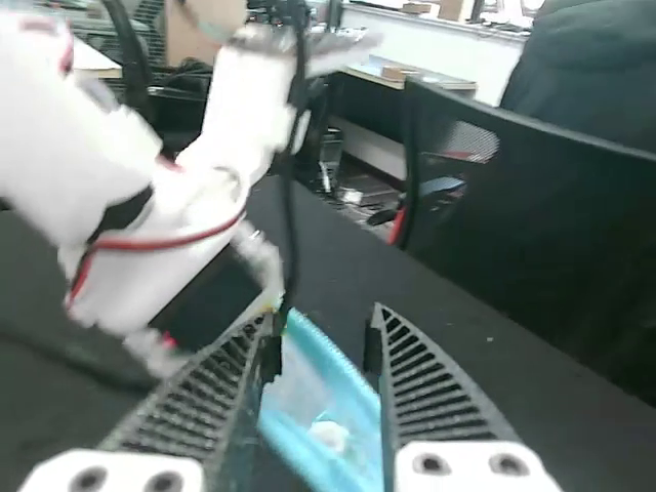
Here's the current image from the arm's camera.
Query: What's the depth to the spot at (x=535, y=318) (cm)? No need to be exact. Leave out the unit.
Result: 72
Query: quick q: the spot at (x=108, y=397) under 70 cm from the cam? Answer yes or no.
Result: Yes
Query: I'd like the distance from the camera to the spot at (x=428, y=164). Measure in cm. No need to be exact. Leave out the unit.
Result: 75
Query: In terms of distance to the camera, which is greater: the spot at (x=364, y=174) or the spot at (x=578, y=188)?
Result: spot at (x=364, y=174)
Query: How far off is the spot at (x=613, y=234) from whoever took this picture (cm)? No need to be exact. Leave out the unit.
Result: 61
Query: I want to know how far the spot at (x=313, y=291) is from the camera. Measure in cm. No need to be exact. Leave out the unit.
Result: 48
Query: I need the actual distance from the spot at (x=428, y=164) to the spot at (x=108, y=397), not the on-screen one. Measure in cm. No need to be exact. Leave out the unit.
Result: 57
